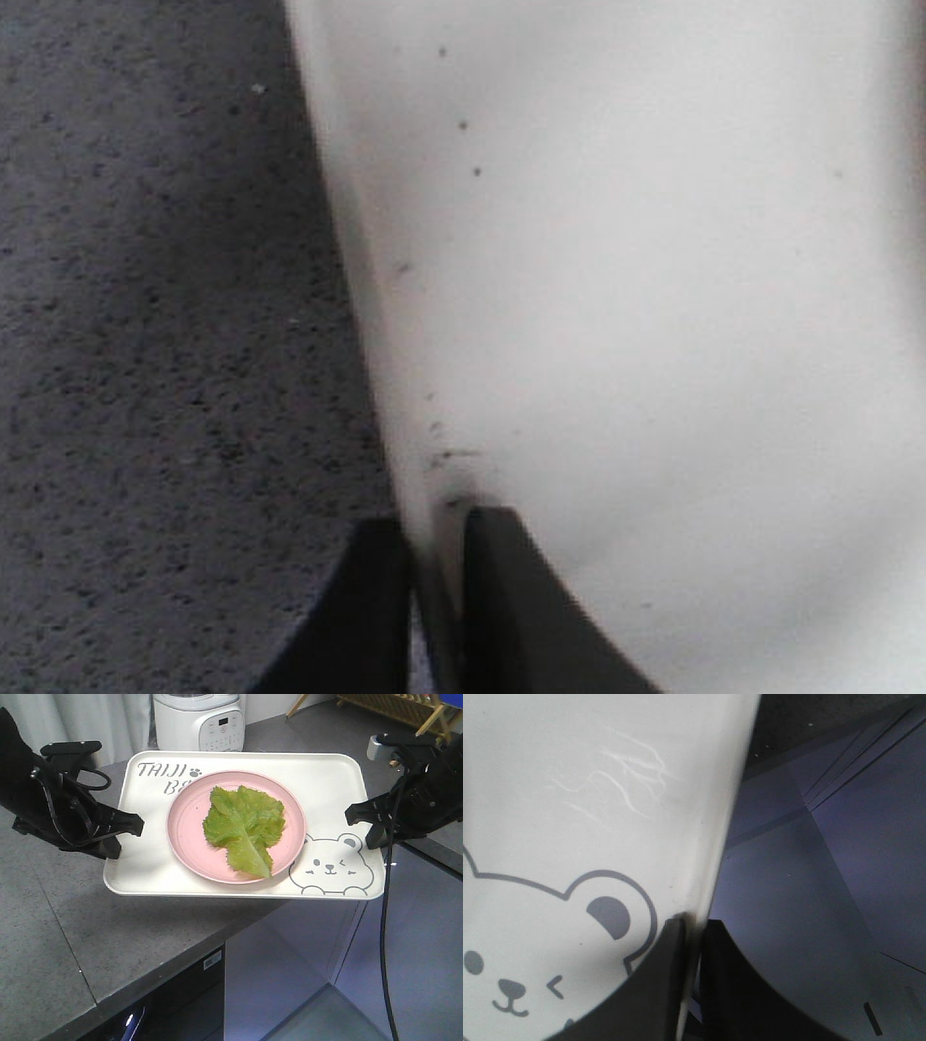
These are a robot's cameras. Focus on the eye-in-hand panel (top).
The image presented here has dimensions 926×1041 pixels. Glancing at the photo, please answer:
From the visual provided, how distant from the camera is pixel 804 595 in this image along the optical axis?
0.472 ft

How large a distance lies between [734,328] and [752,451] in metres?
0.018

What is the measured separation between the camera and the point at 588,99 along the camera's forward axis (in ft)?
0.426

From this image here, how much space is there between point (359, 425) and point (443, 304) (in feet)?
0.405

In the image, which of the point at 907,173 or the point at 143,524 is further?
the point at 143,524

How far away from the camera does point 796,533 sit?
0.143m

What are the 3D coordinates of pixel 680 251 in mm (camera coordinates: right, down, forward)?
(30, -13, 134)

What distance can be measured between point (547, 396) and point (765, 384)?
1.26 inches

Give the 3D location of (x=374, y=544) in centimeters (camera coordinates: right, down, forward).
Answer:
(-1.0, 2.1, 10.4)

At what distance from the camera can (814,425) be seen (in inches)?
5.55

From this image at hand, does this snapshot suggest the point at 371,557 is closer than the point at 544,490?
Yes

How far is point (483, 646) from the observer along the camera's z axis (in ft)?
0.309

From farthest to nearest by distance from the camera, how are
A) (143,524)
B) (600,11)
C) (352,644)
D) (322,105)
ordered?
(143,524), (322,105), (600,11), (352,644)

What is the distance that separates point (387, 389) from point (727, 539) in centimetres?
5.6

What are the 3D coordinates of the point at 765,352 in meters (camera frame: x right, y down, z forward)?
(0.043, 0.001, 0.138)

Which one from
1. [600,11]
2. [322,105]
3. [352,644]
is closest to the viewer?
[352,644]

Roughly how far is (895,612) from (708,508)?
36mm

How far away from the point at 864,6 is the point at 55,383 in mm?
201

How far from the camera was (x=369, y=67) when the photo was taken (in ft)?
0.407

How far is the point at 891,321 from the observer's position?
141 mm

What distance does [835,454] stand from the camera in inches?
5.60

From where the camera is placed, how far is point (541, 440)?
133 mm

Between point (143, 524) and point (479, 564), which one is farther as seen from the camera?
point (143, 524)
